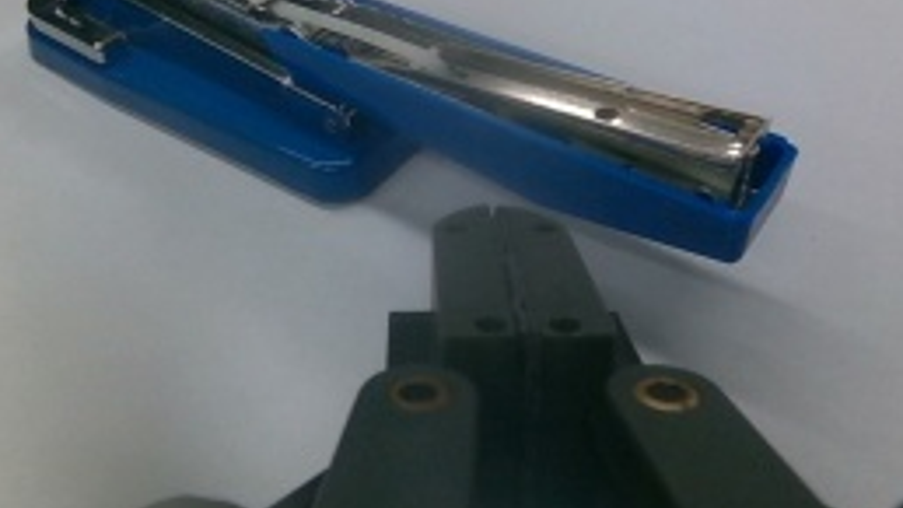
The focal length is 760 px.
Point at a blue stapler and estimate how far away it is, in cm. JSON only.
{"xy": [316, 85], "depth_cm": 17.4}
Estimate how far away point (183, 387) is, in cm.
14.6
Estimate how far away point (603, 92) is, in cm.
14.2
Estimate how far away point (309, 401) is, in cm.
14.3
